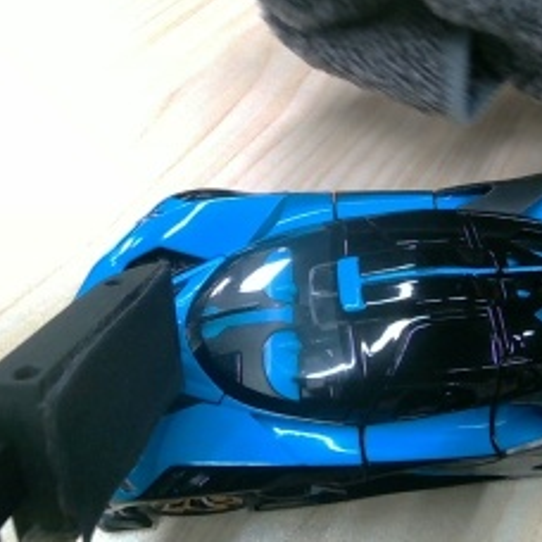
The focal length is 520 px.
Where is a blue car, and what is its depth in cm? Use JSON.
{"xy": [398, 317], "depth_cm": 9.6}
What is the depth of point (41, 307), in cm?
12.9
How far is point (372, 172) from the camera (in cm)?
16.1
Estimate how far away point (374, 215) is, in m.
0.116
